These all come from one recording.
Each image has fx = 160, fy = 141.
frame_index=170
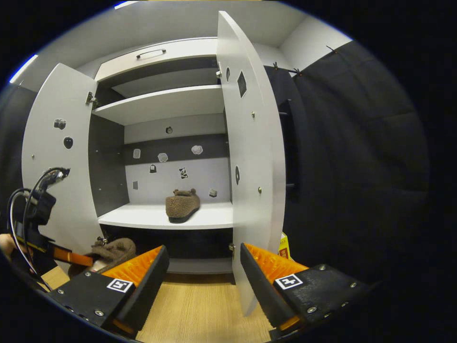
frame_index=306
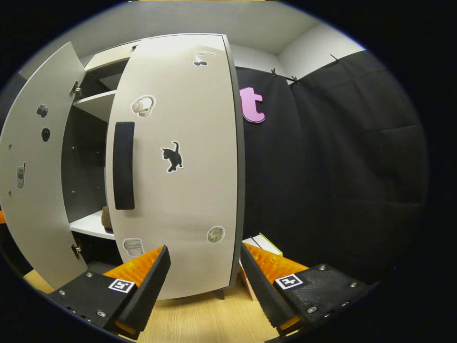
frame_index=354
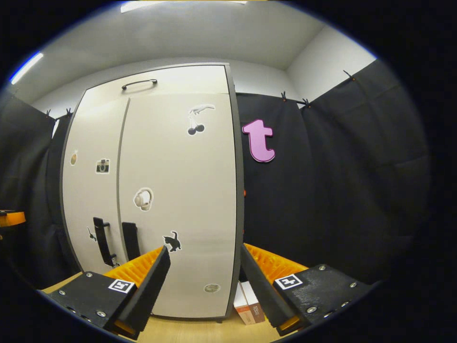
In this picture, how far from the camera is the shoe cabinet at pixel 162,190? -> roughly 28.6 cm
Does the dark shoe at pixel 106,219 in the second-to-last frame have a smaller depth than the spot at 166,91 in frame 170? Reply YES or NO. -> YES
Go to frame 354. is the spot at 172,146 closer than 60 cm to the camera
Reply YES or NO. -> YES
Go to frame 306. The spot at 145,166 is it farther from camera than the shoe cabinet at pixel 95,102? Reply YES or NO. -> NO
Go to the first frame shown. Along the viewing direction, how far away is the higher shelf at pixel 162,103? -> roughly 45.6 cm
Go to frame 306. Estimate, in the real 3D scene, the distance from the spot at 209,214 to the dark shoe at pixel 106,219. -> roughly 26.9 cm
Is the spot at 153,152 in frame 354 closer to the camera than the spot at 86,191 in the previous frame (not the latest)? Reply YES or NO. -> YES
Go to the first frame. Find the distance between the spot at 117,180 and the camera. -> roughly 54.1 cm
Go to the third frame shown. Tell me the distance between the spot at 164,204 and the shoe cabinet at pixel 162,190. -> roughly 3.2 cm
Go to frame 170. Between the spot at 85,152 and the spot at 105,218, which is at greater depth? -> the spot at 105,218
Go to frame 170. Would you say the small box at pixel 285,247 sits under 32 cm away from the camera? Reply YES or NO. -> NO
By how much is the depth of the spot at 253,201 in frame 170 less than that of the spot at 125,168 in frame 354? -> 6.8 cm
